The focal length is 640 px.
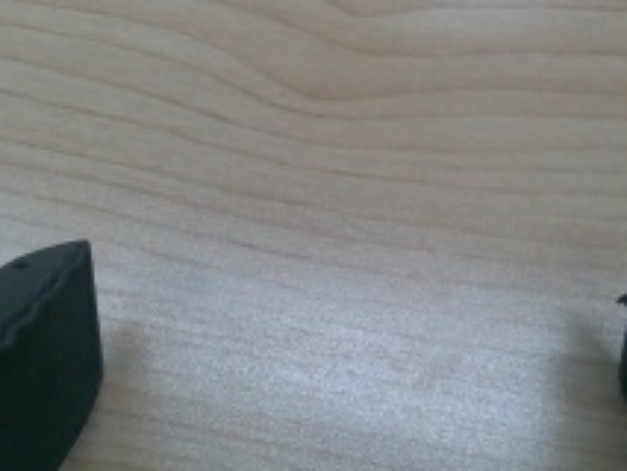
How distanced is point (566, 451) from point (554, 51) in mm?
83

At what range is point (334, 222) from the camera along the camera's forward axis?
0.384ft

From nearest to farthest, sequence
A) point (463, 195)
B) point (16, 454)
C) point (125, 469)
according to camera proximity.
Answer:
1. point (16, 454)
2. point (125, 469)
3. point (463, 195)

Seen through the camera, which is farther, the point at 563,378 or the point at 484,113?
the point at 484,113

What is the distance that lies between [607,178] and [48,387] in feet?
0.340

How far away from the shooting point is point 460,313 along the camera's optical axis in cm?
10.9

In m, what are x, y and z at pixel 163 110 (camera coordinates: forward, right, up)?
(0.128, -0.030, 0.025)

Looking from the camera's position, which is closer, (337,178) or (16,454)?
(16,454)

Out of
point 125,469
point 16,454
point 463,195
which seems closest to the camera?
point 16,454

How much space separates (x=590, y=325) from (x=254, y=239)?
0.060m

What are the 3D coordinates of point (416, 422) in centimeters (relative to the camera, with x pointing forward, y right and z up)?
(10.1, 1.6, -2.9)

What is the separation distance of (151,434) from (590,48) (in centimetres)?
11.6

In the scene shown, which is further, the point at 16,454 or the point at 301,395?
the point at 301,395

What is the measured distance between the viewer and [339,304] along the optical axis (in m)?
0.110

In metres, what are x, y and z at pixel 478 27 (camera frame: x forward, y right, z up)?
(0.139, 0.036, 0.045)

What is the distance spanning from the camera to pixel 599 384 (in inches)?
4.10

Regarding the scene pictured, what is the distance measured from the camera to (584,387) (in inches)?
4.09

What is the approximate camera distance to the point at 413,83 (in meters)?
0.132

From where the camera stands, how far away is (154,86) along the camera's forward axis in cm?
13.1

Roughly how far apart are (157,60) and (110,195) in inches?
1.33

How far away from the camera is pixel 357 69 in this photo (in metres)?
0.134

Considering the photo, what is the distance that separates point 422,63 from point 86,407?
0.093 m

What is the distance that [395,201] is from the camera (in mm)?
119
